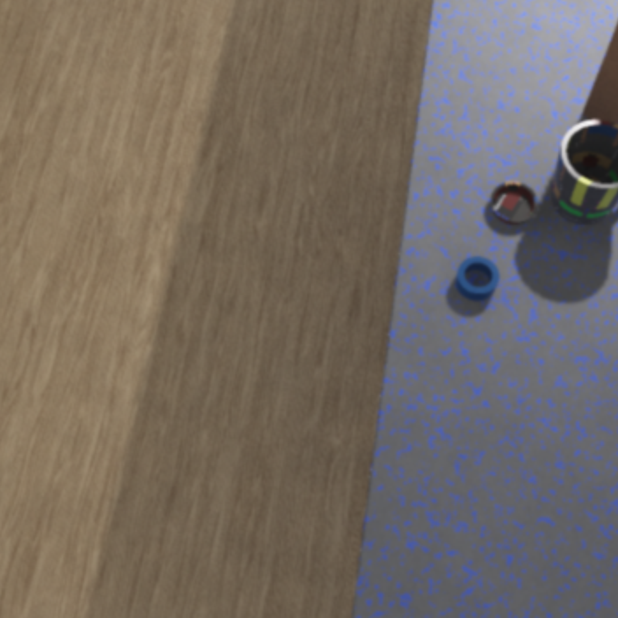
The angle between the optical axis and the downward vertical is 26°.
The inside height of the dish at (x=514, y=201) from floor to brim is 1.0 cm.
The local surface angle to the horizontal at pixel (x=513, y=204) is 0°.
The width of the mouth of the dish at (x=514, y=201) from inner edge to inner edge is 4.9 cm.
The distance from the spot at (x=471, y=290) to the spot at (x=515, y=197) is 14.8 cm.
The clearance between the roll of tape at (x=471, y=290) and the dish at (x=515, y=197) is 6.0 cm.
